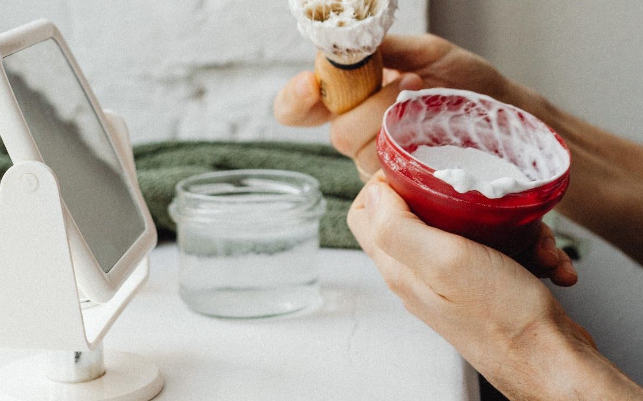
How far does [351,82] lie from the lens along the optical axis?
0.64m

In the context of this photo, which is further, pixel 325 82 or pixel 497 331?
pixel 325 82

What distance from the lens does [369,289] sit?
739 millimetres

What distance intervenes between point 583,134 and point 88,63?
0.66 meters

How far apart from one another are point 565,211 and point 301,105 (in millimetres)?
330

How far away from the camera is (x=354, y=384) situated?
542 millimetres

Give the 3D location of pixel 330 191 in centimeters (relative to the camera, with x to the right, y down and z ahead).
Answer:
(1, -1, 91)

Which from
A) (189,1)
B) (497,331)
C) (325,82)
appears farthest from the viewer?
(189,1)

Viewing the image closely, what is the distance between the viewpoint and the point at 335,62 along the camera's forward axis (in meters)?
0.62

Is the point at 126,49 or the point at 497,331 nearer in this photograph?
the point at 497,331

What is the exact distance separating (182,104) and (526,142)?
2.23 feet

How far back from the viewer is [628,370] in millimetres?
1071

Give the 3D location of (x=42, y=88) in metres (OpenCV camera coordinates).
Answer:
(-0.17, -0.07, 0.50)

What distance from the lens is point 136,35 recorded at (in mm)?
1104

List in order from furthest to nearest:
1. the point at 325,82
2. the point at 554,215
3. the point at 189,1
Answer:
the point at 189,1 > the point at 554,215 > the point at 325,82

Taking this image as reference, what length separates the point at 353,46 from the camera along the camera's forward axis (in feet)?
1.83

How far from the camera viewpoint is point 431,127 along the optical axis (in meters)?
0.55

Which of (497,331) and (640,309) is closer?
(497,331)

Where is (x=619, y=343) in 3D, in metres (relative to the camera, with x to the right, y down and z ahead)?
(0.40, 0.19, 1.09)

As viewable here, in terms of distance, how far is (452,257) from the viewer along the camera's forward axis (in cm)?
49

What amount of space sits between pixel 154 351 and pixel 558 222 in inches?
30.1

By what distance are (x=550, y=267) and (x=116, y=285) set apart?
31cm

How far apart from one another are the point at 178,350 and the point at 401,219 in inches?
8.1
